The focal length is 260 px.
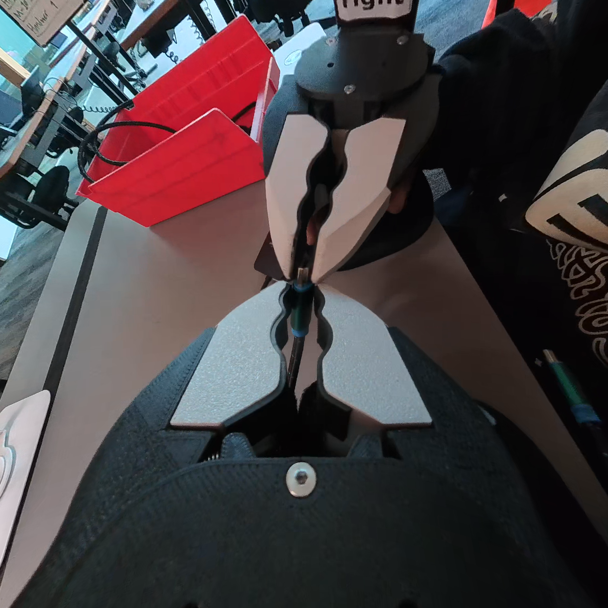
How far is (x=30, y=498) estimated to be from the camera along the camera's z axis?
320 mm

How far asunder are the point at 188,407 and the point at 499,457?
74 millimetres

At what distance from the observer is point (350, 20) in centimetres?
14.4

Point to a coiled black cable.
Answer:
[98,141]

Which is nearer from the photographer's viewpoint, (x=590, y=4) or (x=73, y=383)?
(x=590, y=4)

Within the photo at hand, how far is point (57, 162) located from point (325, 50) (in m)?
5.38

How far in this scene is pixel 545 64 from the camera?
207 mm

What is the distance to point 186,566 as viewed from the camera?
0.129 ft

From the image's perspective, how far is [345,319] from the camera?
3.86 inches

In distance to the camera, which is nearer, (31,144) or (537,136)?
(537,136)

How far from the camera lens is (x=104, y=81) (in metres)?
3.01

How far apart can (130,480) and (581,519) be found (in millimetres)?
185

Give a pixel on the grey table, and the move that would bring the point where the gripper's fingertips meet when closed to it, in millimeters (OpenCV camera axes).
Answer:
[164,296], offset (-196, -1, 217)

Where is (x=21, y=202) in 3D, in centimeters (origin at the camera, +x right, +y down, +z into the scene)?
(-203.7, -73.3, 183.6)

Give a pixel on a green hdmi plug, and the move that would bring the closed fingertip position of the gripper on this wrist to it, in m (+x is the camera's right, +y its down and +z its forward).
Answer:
[300,314], offset (-0.001, 0.015, -0.009)

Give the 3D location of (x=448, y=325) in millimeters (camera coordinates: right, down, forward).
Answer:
(105, 16, 185)

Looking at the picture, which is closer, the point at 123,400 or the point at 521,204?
the point at 521,204

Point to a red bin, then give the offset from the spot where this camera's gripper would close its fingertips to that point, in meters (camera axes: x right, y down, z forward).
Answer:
[184,148], offset (-0.143, -0.178, 0.164)

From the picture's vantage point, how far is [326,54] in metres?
0.15

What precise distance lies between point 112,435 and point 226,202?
0.38 m

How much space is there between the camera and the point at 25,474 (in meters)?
0.34
